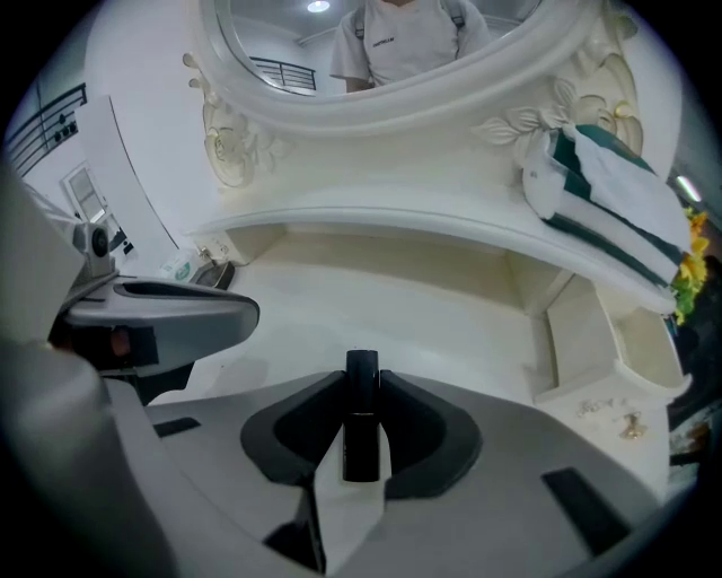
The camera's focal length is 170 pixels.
Where in the image do you see the slim black cylindrical tube, and how far from the camera (in inches)? Don't guess: give 'can't see it' if it isn't shown.

361,423, 3.6 inches

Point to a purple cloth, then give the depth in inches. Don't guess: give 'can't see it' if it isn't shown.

can't see it

how far away is the shelf at 382,221 from point 393,317
Give it in inches. Answer in a sentence. Don't guess: give 'can't see it' if it isn't shown.

The straight-line distance between point 393,317 and the shelf at 382,221 is 3.4 inches.

